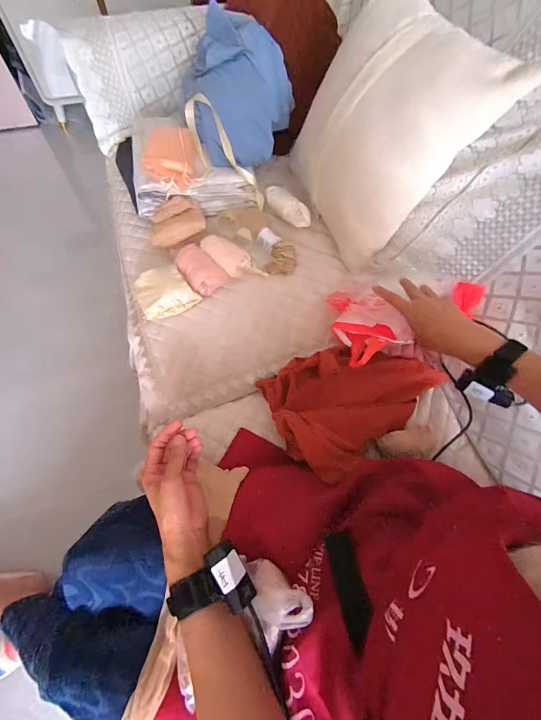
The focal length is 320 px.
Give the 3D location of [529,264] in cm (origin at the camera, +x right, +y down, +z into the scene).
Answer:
(42.7, -15.7, 53.5)

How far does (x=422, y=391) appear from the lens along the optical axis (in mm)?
625

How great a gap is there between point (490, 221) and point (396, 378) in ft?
1.05

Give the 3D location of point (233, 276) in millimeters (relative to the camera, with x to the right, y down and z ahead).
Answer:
(-75, -171, 663)

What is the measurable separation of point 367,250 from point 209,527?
1.920 ft

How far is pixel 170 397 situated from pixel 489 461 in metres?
0.57

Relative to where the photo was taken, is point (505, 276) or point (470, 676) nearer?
point (470, 676)

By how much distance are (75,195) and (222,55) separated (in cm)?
181.8

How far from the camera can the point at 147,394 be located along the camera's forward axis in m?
0.61

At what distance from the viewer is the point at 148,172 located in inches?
26.72

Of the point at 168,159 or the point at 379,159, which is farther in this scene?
the point at 168,159

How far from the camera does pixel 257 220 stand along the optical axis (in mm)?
749

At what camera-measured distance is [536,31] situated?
50.6 centimetres

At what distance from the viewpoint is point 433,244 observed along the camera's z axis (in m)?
0.66

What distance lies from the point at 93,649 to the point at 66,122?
231.5 cm

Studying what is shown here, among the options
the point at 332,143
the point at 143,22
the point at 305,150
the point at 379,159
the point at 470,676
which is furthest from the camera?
the point at 143,22

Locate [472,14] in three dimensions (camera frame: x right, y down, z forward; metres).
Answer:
(0.356, -0.612, 0.574)

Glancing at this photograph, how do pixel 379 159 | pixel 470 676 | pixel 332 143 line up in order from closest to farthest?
pixel 470 676 < pixel 379 159 < pixel 332 143

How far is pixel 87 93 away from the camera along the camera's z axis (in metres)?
0.88

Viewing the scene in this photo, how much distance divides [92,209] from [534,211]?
2368 millimetres

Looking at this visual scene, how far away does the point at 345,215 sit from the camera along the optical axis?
2.167ft

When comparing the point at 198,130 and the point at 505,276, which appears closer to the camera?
the point at 505,276

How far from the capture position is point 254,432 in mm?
579
